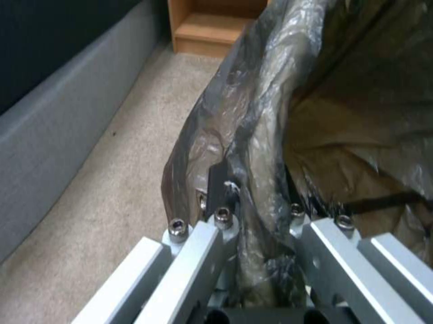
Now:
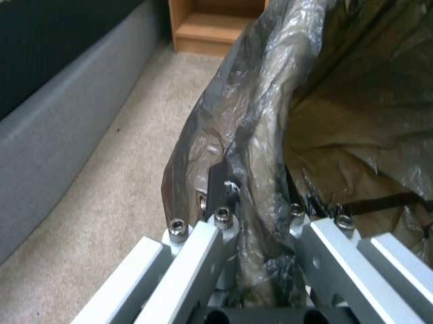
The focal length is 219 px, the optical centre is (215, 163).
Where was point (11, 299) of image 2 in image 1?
out of view
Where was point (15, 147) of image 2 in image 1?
[2, 154]
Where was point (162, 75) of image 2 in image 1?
[161, 76]
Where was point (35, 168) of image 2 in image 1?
[24, 176]
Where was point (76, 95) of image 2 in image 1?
[70, 98]
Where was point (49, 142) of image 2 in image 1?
[40, 148]
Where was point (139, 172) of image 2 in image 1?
[135, 179]
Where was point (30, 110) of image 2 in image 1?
[19, 115]
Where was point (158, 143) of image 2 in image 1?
[155, 149]
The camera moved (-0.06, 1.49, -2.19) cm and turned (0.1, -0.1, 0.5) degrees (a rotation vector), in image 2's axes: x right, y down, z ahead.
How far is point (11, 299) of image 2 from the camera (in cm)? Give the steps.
Same point in image 1: out of view, so can't triangulate
Depth by eye ≈ 38.4 cm
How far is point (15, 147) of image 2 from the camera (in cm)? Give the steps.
Same point in image 1: (2, 154)
Lens distortion: small
Without the rotation = (2, 154) rotated by (-0.1, 0.1, -0.5) degrees = (3, 156)
Disparity in x = 3 − 15 = -12 px
Pixels from centre = 3 − 215 = -212 px
Depth = (focal length × move right − pixels from centre × move ahead) ÷ disparity = (219 × (-0.06) − (-212) × (-2.19)) ÷ (-12) = (-13.14 − 464.28) ÷ (-12) = -477.42 ÷ (-12) = 39.8 cm
